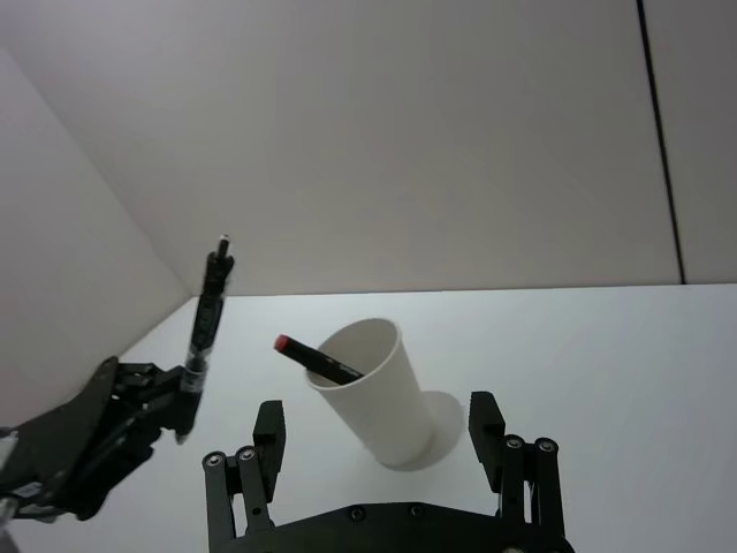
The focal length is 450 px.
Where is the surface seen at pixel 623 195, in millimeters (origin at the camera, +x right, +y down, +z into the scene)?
(261, -84, 464)

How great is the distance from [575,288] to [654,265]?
9.0cm

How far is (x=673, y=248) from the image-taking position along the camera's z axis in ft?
1.526

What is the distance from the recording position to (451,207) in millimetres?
591

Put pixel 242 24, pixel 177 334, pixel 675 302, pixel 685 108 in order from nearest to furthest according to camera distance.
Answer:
pixel 685 108 → pixel 675 302 → pixel 242 24 → pixel 177 334

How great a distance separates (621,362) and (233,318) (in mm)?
654

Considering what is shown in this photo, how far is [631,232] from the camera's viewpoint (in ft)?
1.574

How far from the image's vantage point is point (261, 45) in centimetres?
57.5

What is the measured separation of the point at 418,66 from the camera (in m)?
0.510

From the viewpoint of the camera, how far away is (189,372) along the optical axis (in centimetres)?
31.7

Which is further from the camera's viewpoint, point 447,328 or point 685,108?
point 447,328

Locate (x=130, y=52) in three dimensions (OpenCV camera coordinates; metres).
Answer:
(-0.362, -0.338, 0.675)

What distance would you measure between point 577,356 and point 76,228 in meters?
0.890

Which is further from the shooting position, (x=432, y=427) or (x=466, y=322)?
(x=466, y=322)

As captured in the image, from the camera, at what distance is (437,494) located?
39.7 centimetres

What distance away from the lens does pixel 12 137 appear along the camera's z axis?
0.782 meters

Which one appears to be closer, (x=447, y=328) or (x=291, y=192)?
(x=447, y=328)

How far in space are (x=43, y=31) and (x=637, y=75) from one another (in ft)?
2.877

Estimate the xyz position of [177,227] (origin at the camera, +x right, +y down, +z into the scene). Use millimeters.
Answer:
(-392, -100, 918)

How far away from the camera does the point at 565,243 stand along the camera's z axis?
529 mm

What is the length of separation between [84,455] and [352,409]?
0.196m

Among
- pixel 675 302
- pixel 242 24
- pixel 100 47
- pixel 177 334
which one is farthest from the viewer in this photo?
pixel 177 334
